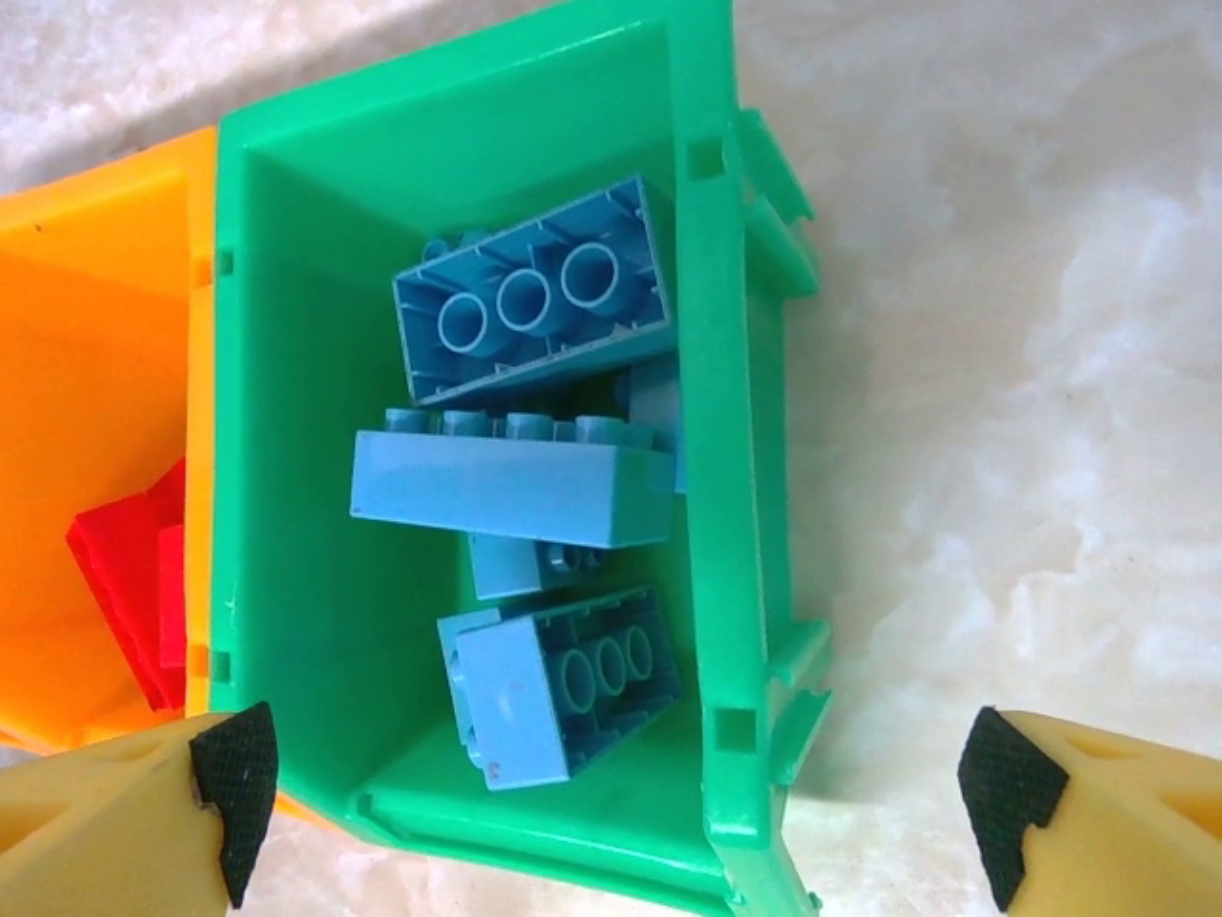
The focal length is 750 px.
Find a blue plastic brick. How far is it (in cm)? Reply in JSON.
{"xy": [583, 482], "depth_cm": 14.0}
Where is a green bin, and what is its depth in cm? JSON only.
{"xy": [478, 132], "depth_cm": 15.9}
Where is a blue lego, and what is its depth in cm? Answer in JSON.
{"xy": [554, 686], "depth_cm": 15.1}
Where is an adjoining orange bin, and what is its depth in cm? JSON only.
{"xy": [104, 247], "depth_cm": 22.1}
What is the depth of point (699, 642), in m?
0.12
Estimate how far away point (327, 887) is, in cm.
25.2
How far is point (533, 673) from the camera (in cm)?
14.3
